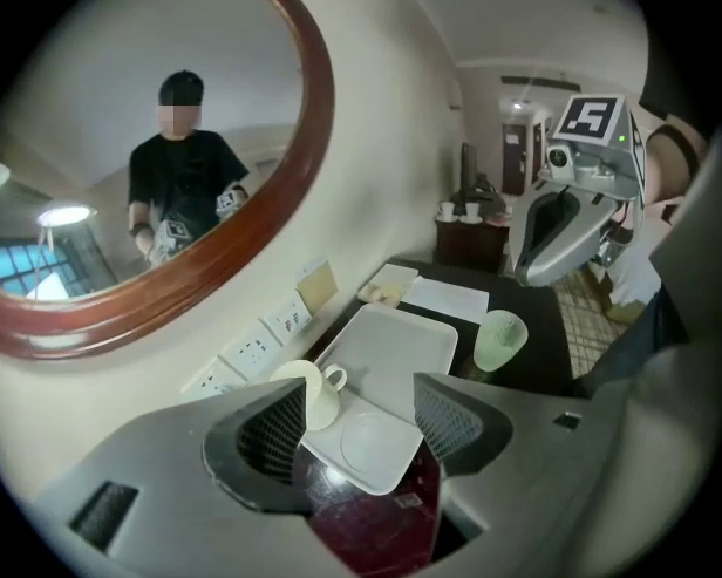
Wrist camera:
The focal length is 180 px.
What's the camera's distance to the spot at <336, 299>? 0.466 m
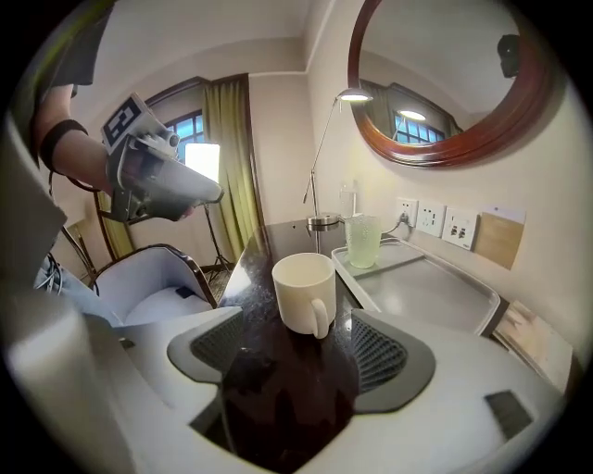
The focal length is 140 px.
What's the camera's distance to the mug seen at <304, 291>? 0.146 m
